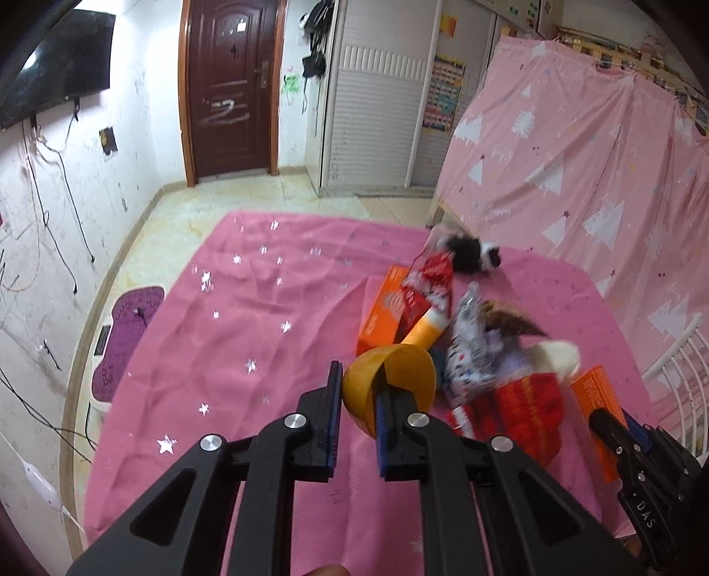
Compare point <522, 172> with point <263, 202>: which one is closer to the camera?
point <522, 172>
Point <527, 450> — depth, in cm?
11.6
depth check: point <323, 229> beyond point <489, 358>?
yep
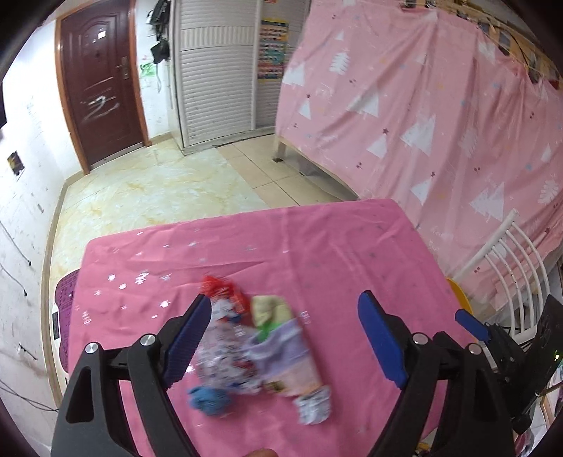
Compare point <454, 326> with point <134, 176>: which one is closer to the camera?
point <454, 326>
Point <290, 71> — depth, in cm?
123.4
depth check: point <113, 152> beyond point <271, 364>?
yep
